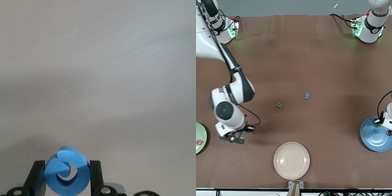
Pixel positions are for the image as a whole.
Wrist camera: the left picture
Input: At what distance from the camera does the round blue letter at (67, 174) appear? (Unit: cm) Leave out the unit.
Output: 15.0
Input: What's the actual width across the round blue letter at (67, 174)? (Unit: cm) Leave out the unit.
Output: 3.1
